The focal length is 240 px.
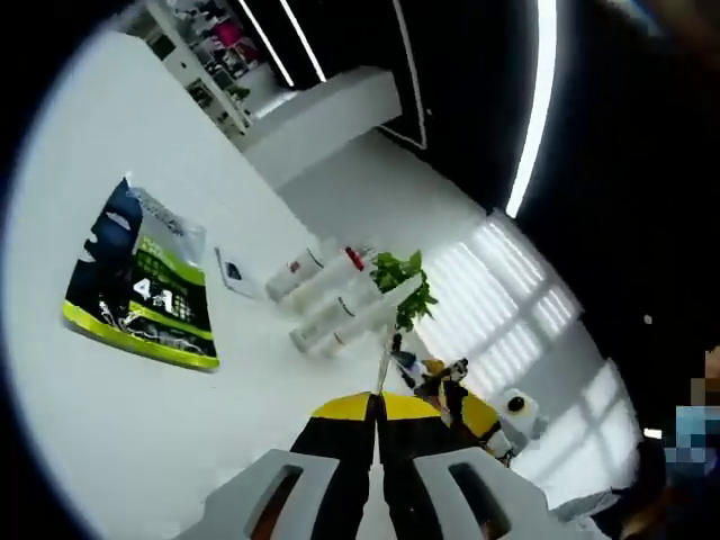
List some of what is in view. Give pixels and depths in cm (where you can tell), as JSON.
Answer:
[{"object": "white table", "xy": [101, 450]}, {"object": "small white card", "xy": [236, 273], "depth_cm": 25.3}, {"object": "green plant", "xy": [421, 304], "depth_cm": 108.6}]

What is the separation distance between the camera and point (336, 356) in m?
0.40

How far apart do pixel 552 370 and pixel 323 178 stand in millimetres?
3958

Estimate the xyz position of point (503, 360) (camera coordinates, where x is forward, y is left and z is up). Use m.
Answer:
(2.146, -1.395, -0.822)

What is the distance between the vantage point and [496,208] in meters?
2.68

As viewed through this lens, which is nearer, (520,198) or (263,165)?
(520,198)

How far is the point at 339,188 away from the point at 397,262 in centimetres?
247.6

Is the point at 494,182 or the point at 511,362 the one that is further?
the point at 494,182

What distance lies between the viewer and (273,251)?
0.44 metres

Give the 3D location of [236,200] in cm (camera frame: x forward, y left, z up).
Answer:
(40.3, 26.9, 16.4)

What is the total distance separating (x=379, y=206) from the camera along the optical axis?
2979mm

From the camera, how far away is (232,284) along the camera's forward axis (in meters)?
0.23

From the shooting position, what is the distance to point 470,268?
2542 mm

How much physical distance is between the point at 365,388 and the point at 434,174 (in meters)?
3.23

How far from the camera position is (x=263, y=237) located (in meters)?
0.43

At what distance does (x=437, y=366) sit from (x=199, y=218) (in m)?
1.16

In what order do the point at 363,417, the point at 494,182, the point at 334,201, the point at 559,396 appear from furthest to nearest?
the point at 334,201, the point at 494,182, the point at 559,396, the point at 363,417

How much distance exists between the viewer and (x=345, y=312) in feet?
0.92
